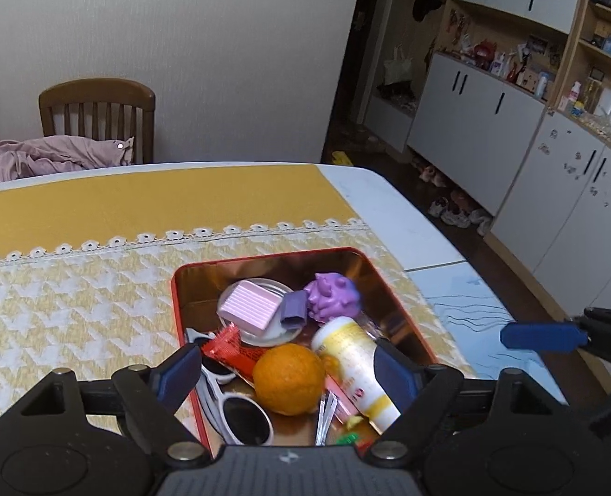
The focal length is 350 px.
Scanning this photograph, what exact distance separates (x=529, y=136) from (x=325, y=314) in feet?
6.514

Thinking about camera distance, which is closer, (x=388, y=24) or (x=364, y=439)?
(x=364, y=439)

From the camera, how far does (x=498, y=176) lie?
1897mm

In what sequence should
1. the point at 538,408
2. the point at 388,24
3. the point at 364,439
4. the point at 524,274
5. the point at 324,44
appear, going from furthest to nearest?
the point at 388,24 > the point at 524,274 > the point at 324,44 > the point at 364,439 > the point at 538,408

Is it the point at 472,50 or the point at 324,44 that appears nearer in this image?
the point at 324,44

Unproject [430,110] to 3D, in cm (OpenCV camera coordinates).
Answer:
(93.3, -102.8, 231.9)

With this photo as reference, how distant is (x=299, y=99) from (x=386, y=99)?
1.891 m

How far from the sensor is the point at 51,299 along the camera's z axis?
28.5 centimetres

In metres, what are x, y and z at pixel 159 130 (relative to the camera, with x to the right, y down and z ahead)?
(-0.509, -0.424, 1.103)

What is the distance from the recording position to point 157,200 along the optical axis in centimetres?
44.5

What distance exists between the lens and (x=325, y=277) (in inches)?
12.33

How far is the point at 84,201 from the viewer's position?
0.414 metres

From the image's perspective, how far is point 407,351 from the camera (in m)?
0.289

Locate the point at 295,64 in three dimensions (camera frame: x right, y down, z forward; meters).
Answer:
(-0.029, -0.674, 1.148)

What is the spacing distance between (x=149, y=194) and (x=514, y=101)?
208.0 centimetres

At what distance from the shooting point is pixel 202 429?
182 millimetres

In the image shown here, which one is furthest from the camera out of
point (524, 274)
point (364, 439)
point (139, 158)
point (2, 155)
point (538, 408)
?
point (524, 274)

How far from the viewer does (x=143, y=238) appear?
1.243 feet

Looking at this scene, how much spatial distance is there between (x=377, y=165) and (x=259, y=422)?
2524mm

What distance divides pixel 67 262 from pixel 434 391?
15.37 inches

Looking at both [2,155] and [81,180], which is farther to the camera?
[2,155]

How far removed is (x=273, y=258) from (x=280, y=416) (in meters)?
0.140

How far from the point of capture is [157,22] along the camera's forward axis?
0.859 metres
